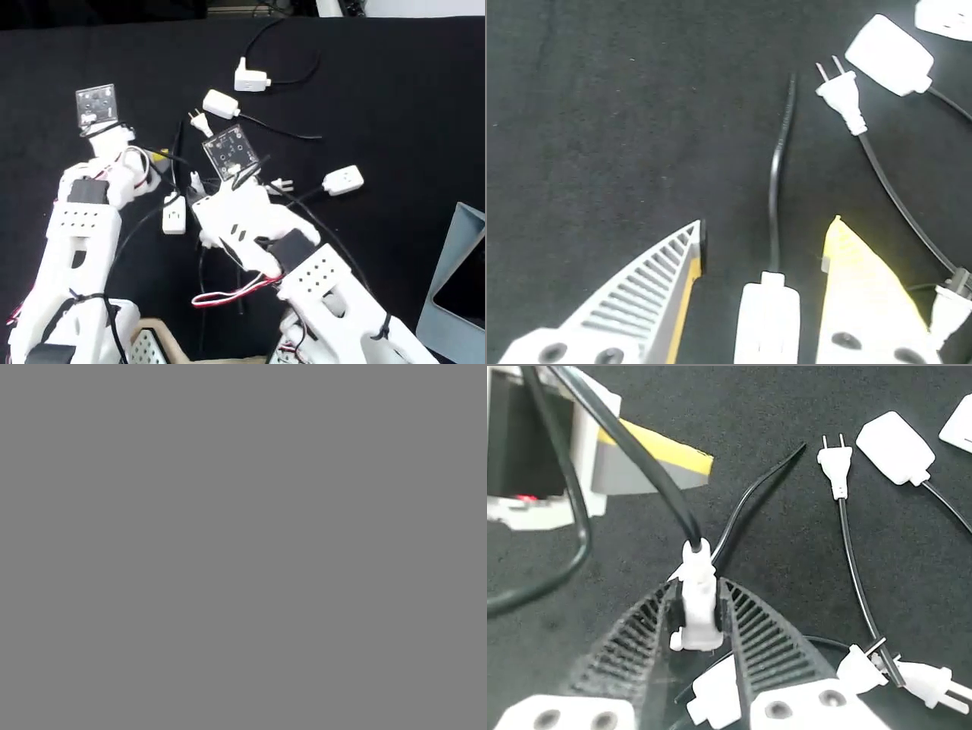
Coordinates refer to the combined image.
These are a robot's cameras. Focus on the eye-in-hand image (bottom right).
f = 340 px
Prompt: How far does the spot at pixel [929, 546] lie from the point of view of this shot? Measure in inches.
Response: 9.1

Prompt: Please tell me whether the spot at pixel [790, 412] or the white two-prong plug at [695, 613] is farther from the camera.
Response: spot at pixel [790, 412]

Prompt: The spot at pixel [769, 499] closer than 20 inches to the lens? Reply YES or NO.
Response: YES

Prompt: What is the depth value of the spot at pixel [807, 414]? Measure in inches.
Response: 11.4

Prompt: Between the spot at pixel [879, 515] and the spot at pixel [636, 660], what's closest to the camera?
Response: spot at pixel [636, 660]

Prompt: What's the depth of the spot at pixel [527, 626] in this frame? Measure in inches.
Response: 9.1

Prompt: Measure how far the white two-prong plug at [695, 613] and the spot at pixel [527, 626] are from each other. Measure in inches.
Response: 6.5

